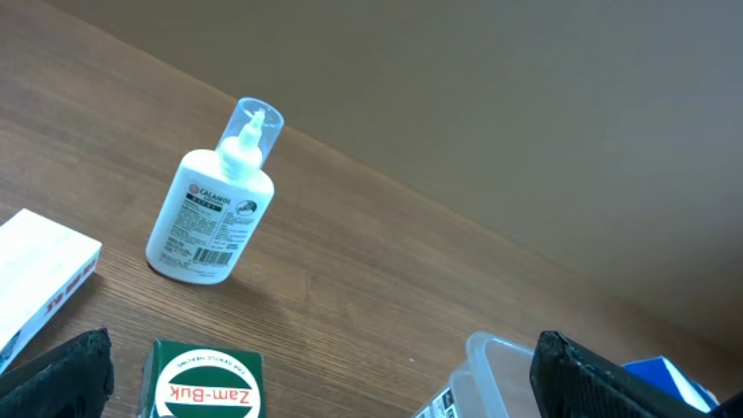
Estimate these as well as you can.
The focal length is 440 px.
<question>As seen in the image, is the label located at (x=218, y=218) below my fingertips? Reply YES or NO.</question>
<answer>NO.</answer>
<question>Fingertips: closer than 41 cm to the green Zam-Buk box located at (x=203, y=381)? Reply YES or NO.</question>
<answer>YES.</answer>
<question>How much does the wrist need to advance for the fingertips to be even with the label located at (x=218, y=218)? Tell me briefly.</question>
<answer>The label located at (x=218, y=218) is 17.6 cm ahead.</answer>
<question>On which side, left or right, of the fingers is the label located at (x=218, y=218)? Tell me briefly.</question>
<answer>Confirmed: left.</answer>
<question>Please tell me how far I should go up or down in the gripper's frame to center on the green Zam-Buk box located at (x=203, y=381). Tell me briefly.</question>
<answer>The gripper should go 12.0 cm down.</answer>
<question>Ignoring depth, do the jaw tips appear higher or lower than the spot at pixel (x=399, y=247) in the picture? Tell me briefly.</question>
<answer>The jaw tips are lower in the picture.</answer>
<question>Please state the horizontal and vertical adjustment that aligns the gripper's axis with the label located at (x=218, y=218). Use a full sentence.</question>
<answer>It's 6.9 cm left and 6.3 cm down in the gripper's frame.</answer>
